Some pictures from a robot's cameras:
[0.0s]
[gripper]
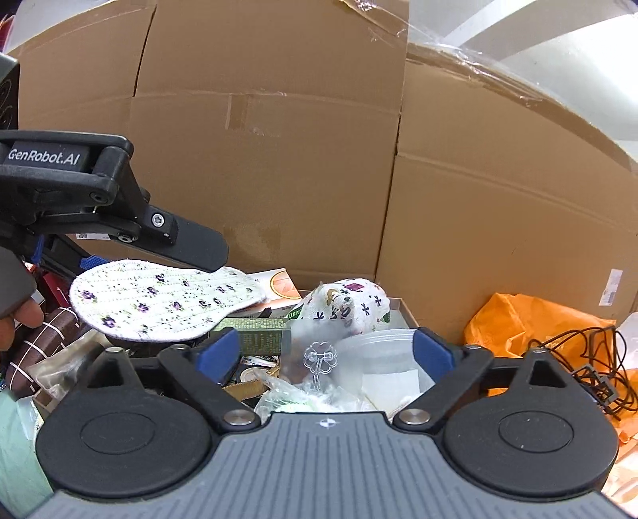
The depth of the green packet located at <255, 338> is 20 centimetres.
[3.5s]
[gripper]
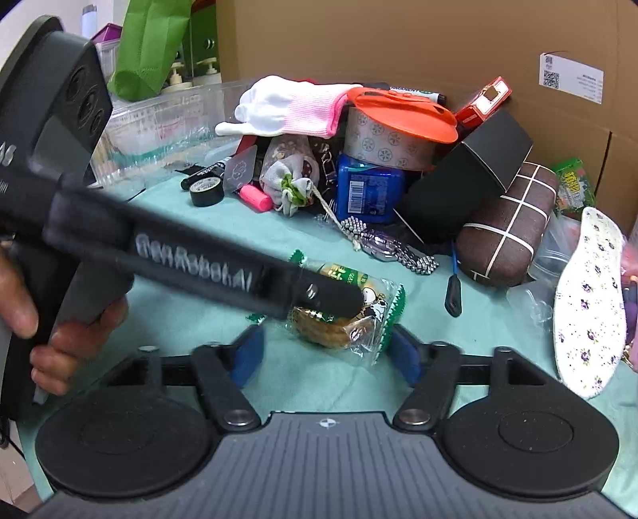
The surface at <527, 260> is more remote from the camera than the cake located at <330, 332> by 3 centimetres.
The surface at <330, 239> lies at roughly 25 centimetres from the camera.
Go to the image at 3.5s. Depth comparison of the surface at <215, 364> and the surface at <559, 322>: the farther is the surface at <559, 322>.
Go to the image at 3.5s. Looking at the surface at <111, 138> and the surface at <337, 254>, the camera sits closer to the surface at <337, 254>.
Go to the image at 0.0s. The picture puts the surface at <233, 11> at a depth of 26 centimetres.
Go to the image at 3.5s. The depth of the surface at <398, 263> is 22 centimetres.
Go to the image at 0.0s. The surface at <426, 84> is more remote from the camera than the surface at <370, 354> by 13 centimetres.
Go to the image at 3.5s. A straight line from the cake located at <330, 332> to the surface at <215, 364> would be 8 centimetres long.
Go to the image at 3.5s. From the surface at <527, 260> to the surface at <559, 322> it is 5 centimetres.
